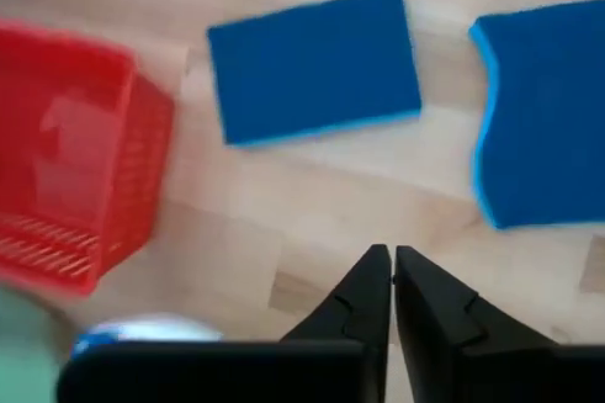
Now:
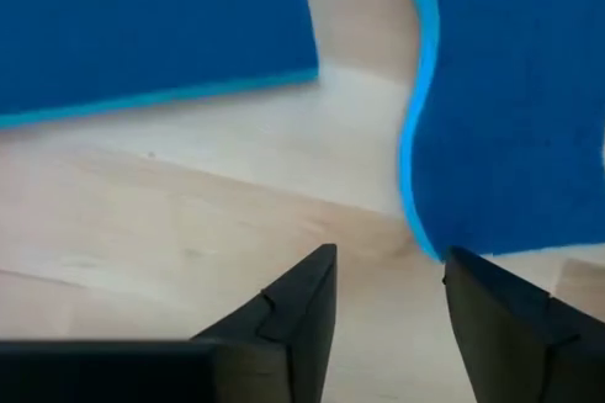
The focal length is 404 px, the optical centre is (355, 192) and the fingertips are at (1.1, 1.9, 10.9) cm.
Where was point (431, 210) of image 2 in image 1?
[493, 195]
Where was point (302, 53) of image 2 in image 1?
[413, 100]
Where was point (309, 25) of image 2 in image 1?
[418, 84]
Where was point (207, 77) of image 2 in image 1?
[360, 115]
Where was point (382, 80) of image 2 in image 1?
[461, 114]
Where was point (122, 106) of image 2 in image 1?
[314, 132]
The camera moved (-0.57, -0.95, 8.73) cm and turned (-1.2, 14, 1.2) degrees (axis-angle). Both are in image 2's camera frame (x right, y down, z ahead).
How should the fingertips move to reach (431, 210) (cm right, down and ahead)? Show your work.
In image 1: (493, 195)
Lens distortion: small
Without the rotation = (493, 195) rotated by (1.2, -14, -1.2) degrees = (389, 185)
Disparity in x = 389 - 431 = -42 px
Pixels from centre = 389 - 355 = 34 px
Depth = (focal length * move right - pixels from centre * move ahead) / disparity = (404 * (-0.57) - 34 * 8.73) / (-42) = (-230.28 - 296.82) / (-42) = -527.1 / (-42) = 12.6 cm
Right of the camera = (x - centre x) * depth / focal length = (431 - 355) * 12.6 / 404 = 2.4 cm
Down from the camera = (y - centre y) * depth / focal length = (210 - 192) * 12.6 / 404 = 0.6 cm
From the fingertips = (right, down, depth) - fingertips = (2.4, 0.6, 12.6) - (1.1, 1.9, 10.9) = (1.3, -1.3, 1.7) cm
Between the fingers? no
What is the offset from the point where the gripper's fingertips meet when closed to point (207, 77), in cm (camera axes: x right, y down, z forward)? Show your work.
In image 1: (360, 115)
Lens distortion: small
Without the rotation = (360, 115) rotated by (1.2, -14, -1.2) degrees = (258, 105)
Disparity in x = 258 - 207 = 51 px
Pixels from centre = 258 - 355 = -97 px
Depth = (focal length * move right - pixels from centre * move ahead) / disparity = (404 * (-0.57) - (-97) * 8.73) / 51 = (-230.28 - (-846.81)) / 51 = 616.53 / 51 = 12.1 cm
Right of the camera = (x - centre x) * depth / focal length = (207 - 355) * 12.1 / 404 = -4.4 cm
Down from the camera = (y - centre y) * depth / focal length = (77 - 192) * 12.1 / 404 = -3.4 cm
From the fingertips = (right, down, depth) - fingertips = (-4.4, -3.4, 12.1) - (1.1, 1.9, 10.9) = (-5.5, -5.3, 1.2) cm
Between the fingers? no
